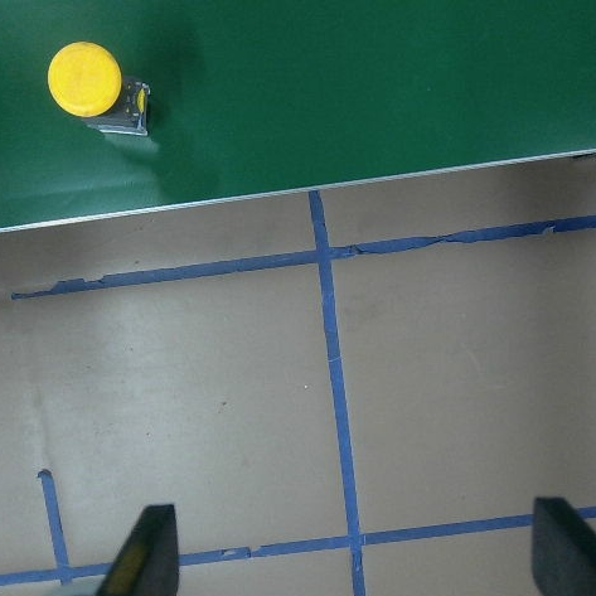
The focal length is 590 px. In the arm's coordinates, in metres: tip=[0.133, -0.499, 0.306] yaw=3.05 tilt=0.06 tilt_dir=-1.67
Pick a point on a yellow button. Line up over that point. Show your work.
Yellow button: pixel (85, 81)
Where the gripper would land: (324, 356)
Offset right in the image: about -0.131 m
Offset up in the image: about 0.176 m
Image right, in the arm's axes = (cos(yaw), sin(yaw)) = (cos(3.05), sin(3.05)) = (-0.996, 0.091)
Image up, in the arm's axes = (-sin(yaw), cos(yaw)) = (-0.091, -0.996)
Move = offset right * image right + offset up * image up = -0.131 * (-0.996, 0.091) + 0.176 * (-0.091, -0.996) = (0.114, -0.187) m
Goal = tip + move = (0.133, -0.499) + (0.114, -0.187) = (0.247, -0.686) m
Length of the move = sqrt(0.114^2 + (-0.187)^2) = 0.219 m
Lined up already (within 0.02 m)? 0.219 >= 0.02, so no
